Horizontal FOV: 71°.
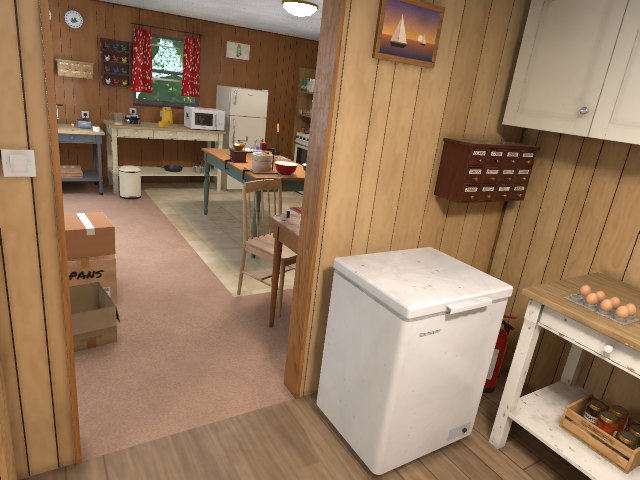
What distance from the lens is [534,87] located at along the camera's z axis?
2.213 meters

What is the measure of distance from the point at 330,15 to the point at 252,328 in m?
1.979

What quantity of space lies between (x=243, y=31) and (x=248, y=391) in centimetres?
564.0

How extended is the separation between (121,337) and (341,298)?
1529 mm

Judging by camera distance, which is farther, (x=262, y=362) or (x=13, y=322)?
(x=262, y=362)

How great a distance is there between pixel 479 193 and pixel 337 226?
2.592 feet

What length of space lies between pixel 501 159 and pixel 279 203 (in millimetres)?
1731

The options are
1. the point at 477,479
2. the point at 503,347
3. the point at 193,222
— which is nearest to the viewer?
the point at 477,479

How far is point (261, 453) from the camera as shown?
2003 mm

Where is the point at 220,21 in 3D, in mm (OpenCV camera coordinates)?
(-1362, -2990, 6115)

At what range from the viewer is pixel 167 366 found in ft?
8.255

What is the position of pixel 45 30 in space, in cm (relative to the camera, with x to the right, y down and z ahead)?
(-81.0, -61.8, 131.8)

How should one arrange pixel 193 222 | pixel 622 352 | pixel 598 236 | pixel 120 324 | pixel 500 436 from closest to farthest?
1. pixel 622 352
2. pixel 500 436
3. pixel 598 236
4. pixel 120 324
5. pixel 193 222

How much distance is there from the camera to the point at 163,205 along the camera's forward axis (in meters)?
5.491

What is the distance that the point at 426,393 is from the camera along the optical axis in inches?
74.26

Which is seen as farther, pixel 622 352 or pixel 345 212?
pixel 345 212

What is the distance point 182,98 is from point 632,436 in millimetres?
14132

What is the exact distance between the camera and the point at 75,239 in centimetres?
288.7

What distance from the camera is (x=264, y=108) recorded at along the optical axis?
20.860ft

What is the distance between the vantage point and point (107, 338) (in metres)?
2.640

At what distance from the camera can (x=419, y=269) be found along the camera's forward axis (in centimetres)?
202.3

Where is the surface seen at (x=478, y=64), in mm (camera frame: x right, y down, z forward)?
(807, -893, 2275)

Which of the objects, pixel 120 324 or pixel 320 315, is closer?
pixel 320 315
